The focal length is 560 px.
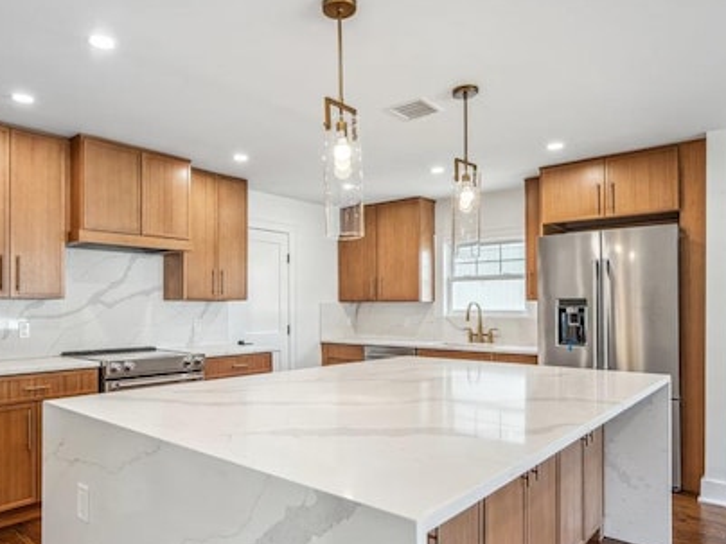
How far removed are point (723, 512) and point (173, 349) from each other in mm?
3897

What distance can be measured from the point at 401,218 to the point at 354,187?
3.58 meters

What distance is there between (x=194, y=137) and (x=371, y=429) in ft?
9.16

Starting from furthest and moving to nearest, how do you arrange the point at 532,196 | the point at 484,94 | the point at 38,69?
the point at 532,196 → the point at 484,94 → the point at 38,69

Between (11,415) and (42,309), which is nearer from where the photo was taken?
(11,415)

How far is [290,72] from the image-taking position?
2.72 meters

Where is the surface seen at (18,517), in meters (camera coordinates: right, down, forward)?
(-1.99, 1.43, 2.96)

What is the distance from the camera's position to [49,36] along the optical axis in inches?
89.4

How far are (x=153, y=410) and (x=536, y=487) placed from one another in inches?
55.8

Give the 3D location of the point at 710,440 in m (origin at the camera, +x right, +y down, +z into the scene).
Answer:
(2.22, 1.10, 3.81)

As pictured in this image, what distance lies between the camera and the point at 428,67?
8.96 ft

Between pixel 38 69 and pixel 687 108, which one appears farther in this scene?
pixel 687 108

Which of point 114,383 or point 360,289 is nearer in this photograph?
point 114,383

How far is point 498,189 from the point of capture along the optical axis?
5.53 metres

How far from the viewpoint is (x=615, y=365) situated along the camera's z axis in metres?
4.04

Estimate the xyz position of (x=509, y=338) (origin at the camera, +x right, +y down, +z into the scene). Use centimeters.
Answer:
(136, 64, 544)

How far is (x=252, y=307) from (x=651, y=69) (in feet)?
12.1

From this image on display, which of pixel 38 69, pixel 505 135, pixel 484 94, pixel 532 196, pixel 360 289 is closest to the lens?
pixel 38 69

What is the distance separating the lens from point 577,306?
420 cm

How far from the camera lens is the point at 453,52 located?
2.60 m

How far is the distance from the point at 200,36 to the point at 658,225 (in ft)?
11.0

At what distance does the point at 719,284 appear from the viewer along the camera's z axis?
152 inches

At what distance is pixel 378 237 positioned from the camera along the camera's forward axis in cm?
593
